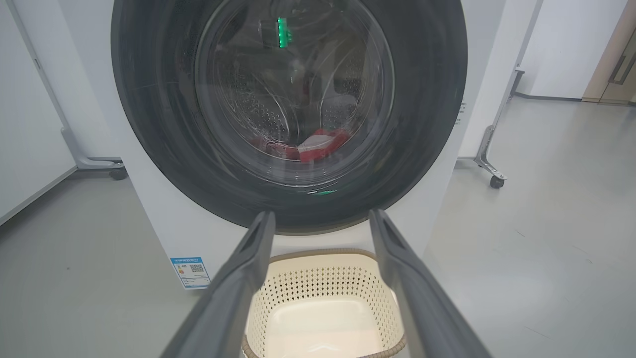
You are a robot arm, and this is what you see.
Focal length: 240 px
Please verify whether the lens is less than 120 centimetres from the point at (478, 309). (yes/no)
yes
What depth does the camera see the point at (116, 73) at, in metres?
0.284 metres
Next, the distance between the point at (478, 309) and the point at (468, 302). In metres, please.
0.028 metres
